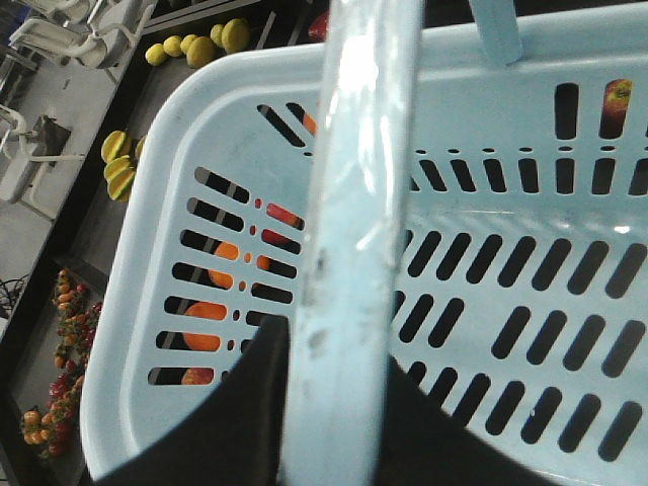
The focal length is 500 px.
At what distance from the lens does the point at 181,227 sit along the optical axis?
0.801 ft

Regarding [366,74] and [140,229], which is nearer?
[366,74]

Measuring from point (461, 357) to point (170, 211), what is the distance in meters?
0.184

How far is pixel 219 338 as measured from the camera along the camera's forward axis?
0.292 meters

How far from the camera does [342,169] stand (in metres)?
0.082

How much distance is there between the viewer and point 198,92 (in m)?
0.229

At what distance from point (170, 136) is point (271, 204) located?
0.096 m

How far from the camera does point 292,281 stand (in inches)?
13.66

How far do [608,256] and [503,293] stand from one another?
0.057 m

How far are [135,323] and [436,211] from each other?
19.2 cm

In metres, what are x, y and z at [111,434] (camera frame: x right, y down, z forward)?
(-0.084, 0.089, 0.210)

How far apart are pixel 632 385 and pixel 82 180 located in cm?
146.5

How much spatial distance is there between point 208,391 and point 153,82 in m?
1.399

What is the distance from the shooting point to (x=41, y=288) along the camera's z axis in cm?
143.6

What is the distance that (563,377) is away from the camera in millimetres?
267

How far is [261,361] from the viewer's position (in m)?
0.089

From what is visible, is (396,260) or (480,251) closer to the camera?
(396,260)

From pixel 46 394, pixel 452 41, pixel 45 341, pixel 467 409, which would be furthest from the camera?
pixel 45 341

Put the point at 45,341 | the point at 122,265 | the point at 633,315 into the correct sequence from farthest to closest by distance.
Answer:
the point at 45,341 > the point at 633,315 > the point at 122,265

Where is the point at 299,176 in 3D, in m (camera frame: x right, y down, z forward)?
(-0.008, -0.026, 0.299)

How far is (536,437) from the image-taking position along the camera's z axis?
0.885ft

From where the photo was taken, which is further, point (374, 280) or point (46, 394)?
point (46, 394)

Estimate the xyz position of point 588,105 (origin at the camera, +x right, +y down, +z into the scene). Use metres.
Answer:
(0.104, -0.043, 0.190)
